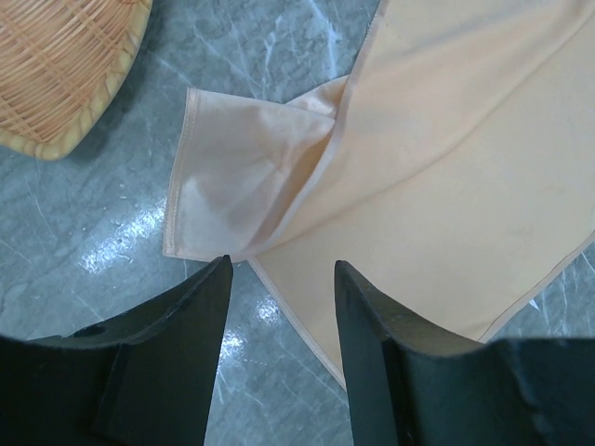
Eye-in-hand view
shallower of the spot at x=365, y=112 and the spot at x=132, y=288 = the spot at x=132, y=288
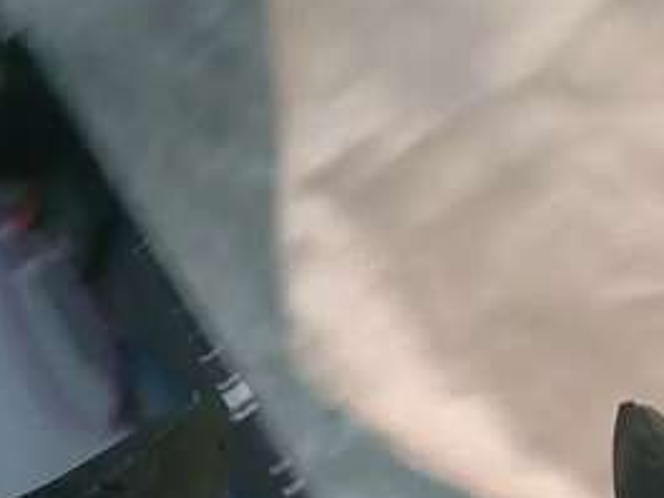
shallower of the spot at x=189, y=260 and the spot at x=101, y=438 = the spot at x=189, y=260
